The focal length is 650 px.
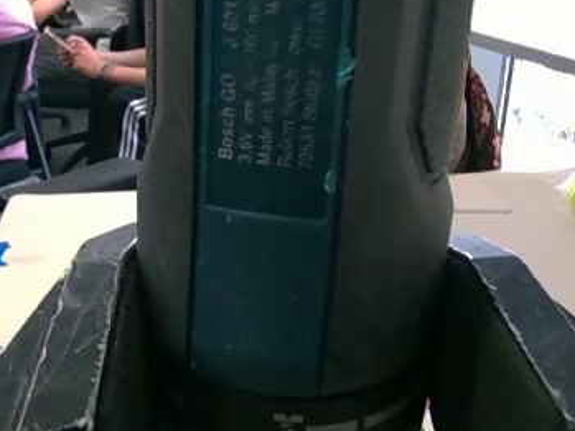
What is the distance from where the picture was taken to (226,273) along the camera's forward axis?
0.07 metres

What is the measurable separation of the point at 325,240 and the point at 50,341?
0.03m

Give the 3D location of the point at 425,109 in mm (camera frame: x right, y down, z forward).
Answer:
(13, -10, 64)

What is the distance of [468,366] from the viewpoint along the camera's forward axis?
7.5cm

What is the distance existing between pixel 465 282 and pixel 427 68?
2.7 cm

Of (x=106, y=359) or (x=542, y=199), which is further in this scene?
(x=542, y=199)

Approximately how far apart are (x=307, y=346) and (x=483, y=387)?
19 mm

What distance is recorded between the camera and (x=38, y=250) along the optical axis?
1.836ft

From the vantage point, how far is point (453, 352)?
79 millimetres

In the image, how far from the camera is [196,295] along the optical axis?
7.0 cm

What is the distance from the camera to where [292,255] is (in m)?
0.07

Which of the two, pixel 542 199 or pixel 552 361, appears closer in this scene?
pixel 552 361

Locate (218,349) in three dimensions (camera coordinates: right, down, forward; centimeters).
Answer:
(-0.8, 1.5, 7.2)

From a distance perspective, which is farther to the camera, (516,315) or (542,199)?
(542,199)

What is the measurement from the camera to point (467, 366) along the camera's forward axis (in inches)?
2.99

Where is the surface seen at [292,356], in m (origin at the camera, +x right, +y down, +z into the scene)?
(0.000, 0.015, 0.071)

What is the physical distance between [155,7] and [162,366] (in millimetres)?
42

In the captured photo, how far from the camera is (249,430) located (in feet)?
0.25

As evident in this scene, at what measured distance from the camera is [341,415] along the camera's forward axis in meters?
0.07

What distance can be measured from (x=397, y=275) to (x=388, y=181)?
1.1 centimetres
